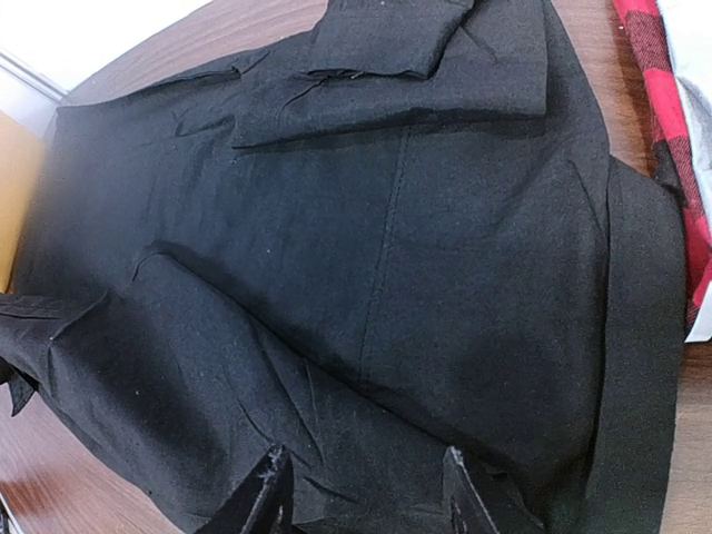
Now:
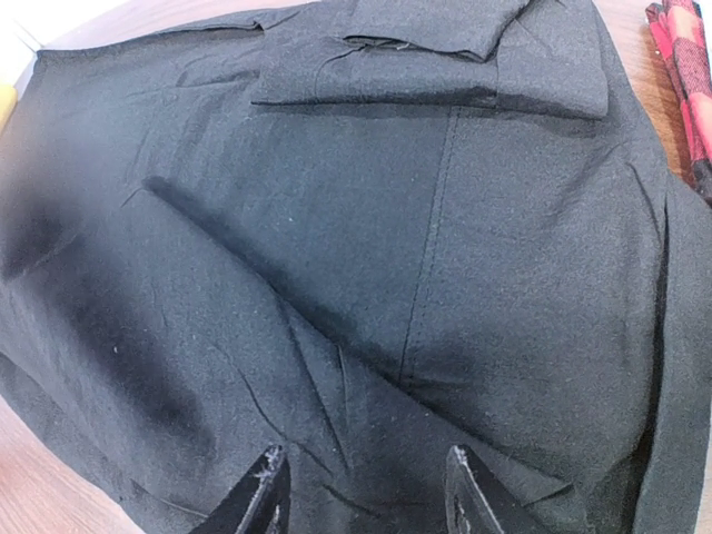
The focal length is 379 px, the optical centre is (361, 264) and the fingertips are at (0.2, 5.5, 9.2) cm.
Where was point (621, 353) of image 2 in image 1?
[563, 356]
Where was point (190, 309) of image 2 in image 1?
[195, 352]
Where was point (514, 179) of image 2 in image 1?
[462, 190]
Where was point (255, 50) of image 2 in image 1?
[236, 94]
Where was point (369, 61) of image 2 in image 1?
[323, 97]
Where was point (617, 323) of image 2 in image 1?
[559, 326]
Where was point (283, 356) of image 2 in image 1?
[259, 374]
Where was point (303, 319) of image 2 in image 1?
[276, 341]
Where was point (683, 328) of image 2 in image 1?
[628, 328]
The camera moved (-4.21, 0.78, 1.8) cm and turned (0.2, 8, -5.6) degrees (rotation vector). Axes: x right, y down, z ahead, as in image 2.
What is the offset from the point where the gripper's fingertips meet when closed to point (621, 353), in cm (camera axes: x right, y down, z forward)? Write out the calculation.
Same point in image 1: (563, 356)
Lens distortion: too large to triangulate
Depth ≈ 11.2 cm
Right of the camera ≈ 9.4 cm
Down from the camera ≈ 3.2 cm
From the fingertips = (right, down, depth) - fingertips = (9.4, 3.2, 11.2) - (0.2, 5.5, 9.2) = (9.2, -2.3, 2.0) cm
Between the fingers? no
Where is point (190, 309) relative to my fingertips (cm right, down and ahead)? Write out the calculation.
Same point in image 1: (195, 352)
Lens distortion: noticeable, but triangulation still works here
With the camera's turn undone = (195, 352) rotated by (-0.2, -8, 5.6) degrees = (118, 340)
Parallax in x = 118 - 190 = -72 px
Pixels from centre = 118 - 361 = -243 px
Depth = (focal length × move right - pixels from centre × move ahead) / parallax = (379 × (-4.21) - (-243) × 1.8) / (-72) = (-1595.59 - (-437.4)) / (-72) = -1158.19 / (-72) = 16.1 cm
Right of the camera ≈ -7.9 cm
Down from the camera ≈ 2.1 cm
From the fingertips = (right, down, depth) - fingertips = (-7.9, 2.1, 16.1) - (0.2, 5.5, 9.2) = (-8.1, -3.4, 6.9) cm
Between the fingers? no
